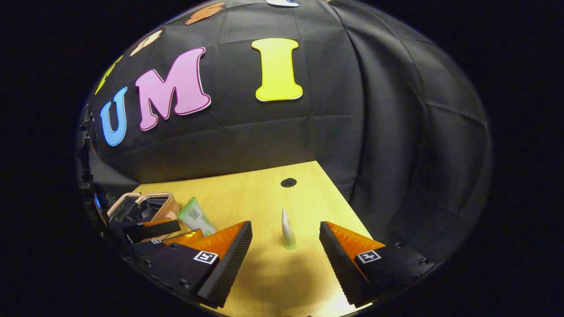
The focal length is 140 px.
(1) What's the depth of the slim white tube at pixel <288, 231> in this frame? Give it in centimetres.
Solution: Somewhere near 20.3 centimetres.
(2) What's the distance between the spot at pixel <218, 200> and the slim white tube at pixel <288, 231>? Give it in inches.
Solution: Straight line: 12.3 inches.
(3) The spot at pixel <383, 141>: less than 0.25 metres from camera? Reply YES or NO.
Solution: NO
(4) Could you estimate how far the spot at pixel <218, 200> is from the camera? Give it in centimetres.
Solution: 42.4 centimetres from the camera.
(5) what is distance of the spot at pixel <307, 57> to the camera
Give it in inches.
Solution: 14.8 inches, roughly.
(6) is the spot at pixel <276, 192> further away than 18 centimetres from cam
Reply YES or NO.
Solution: YES
